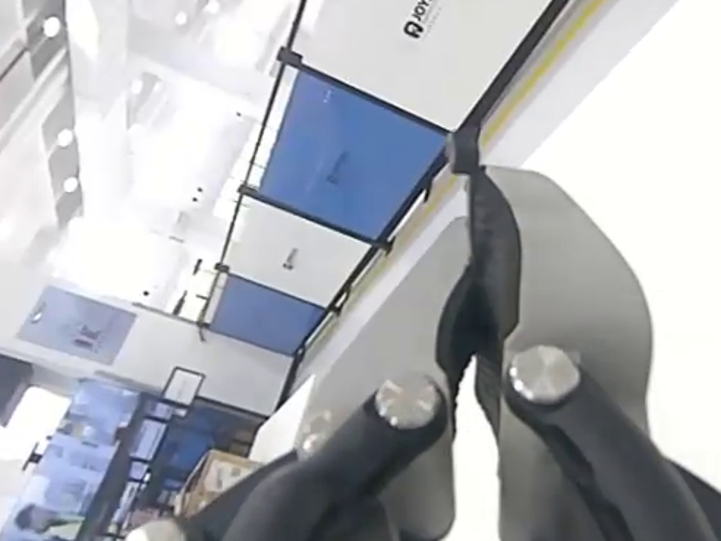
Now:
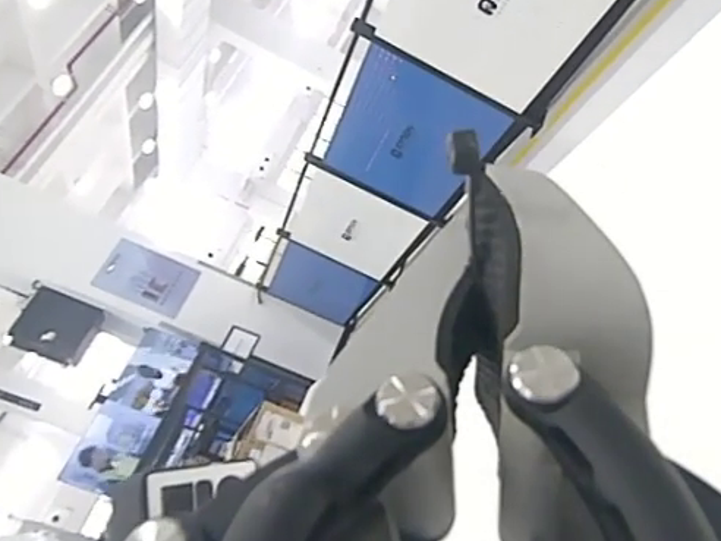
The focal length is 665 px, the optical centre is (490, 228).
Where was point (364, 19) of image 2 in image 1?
[290, 47]
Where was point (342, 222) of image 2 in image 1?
[282, 251]
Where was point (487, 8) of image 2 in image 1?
[412, 31]
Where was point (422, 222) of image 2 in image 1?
[365, 245]
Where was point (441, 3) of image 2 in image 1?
[367, 27]
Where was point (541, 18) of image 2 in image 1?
[466, 40]
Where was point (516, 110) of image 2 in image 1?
[449, 129]
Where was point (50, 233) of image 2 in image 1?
out of view
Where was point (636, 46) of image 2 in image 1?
[561, 61]
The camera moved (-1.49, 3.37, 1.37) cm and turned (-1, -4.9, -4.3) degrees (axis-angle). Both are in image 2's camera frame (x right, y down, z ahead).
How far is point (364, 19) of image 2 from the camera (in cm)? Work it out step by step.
In image 1: (290, 47)
Lens distortion: small
Without the rotation = (290, 47) rotated by (1, 4.9, 4.3) degrees = (364, 26)
Shift in y = 26 - 19 = 7 px, too small to triangulate
Depth by eye ≈ 324.4 cm
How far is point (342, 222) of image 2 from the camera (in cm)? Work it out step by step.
In image 1: (282, 251)
Lens distortion: small
Without the rotation = (282, 251) rotated by (1, 4.9, 4.3) degrees = (342, 226)
Shift in y = 226 - 222 = 4 px, too small to triangulate
Depth by eye ≈ 468.6 cm
